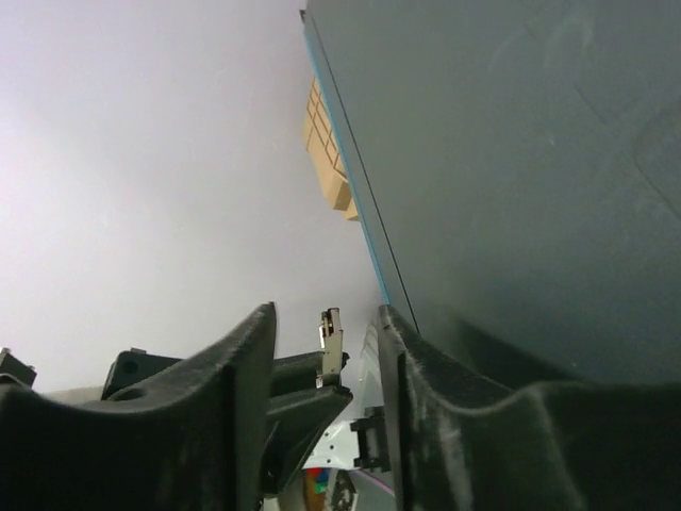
**Compare the spot at pixel [79, 182] with the spot at pixel [642, 177]: which one is closer to the camera?**
spot at pixel [642, 177]

**I'd like the distance from the camera to the spot at pixel [252, 145]. In millimeters, please.**
700

**Please report the distance between the lens and the spot at pixel [118, 323]. In millimeters, please.**
731

**Would you say the spot at pixel [421, 462] lies more than 50 mm from where the camera is?**
Yes

**Checking: how far is the spot at pixel [277, 274] from my camera right now in millimeters?**
797

